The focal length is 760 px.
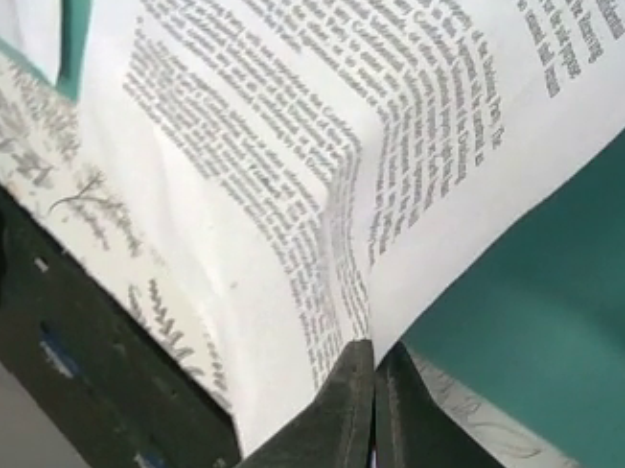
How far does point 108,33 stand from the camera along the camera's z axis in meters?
0.28

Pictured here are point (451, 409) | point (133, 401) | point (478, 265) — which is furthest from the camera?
point (133, 401)

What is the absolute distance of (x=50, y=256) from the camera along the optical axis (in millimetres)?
381

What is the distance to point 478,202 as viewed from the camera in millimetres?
173

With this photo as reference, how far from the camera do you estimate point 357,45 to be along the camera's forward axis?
197 millimetres

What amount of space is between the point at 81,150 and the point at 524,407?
0.22 m

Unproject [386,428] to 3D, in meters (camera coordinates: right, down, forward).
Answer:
(0.009, 0.025, 0.095)

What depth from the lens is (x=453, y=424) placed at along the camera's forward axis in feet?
0.31

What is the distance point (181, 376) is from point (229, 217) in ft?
0.33

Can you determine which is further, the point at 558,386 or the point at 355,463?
the point at 558,386

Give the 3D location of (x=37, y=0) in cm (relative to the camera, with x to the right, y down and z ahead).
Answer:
(-10.9, -9.2, 31.3)

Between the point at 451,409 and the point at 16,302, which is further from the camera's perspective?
the point at 16,302

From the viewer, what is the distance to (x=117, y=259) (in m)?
0.33

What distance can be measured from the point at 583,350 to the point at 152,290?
19.2 cm

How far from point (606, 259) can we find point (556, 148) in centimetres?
2.7

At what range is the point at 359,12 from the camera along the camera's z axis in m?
0.19

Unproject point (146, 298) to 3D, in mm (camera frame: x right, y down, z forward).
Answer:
(-68, 27, 321)

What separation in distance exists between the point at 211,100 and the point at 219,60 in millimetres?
14

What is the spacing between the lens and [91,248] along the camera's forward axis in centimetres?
34.4

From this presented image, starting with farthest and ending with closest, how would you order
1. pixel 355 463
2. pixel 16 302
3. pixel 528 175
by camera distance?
pixel 16 302
pixel 528 175
pixel 355 463

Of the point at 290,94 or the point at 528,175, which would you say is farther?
the point at 290,94

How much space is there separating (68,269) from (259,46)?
194 mm

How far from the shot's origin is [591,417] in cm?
17.5
